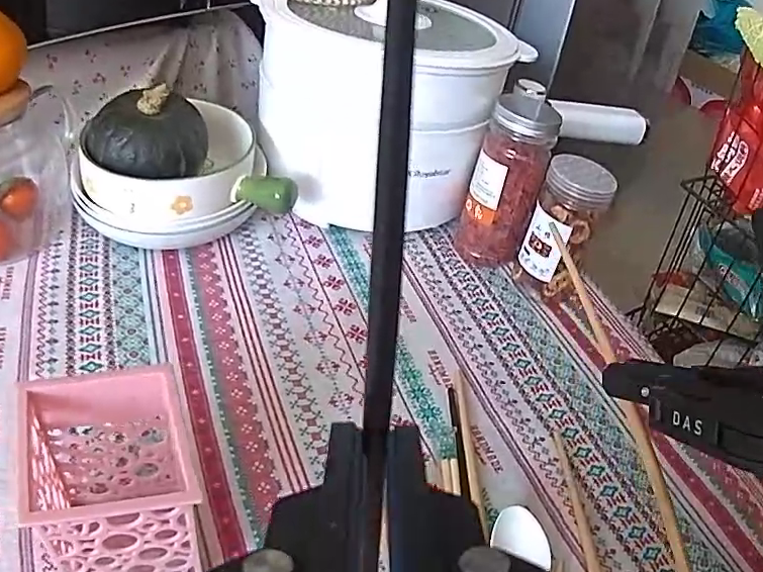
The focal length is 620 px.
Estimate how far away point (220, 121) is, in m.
0.523
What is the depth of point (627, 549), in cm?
33.8
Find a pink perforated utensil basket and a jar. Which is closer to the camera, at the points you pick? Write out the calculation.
Pink perforated utensil basket: pixel (99, 523), depth: about 22.0 cm
Jar: pixel (520, 135), depth: about 47.1 cm
Comparison: 22.0 < 47.1
Closer to the camera: pink perforated utensil basket
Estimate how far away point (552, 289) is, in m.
0.517
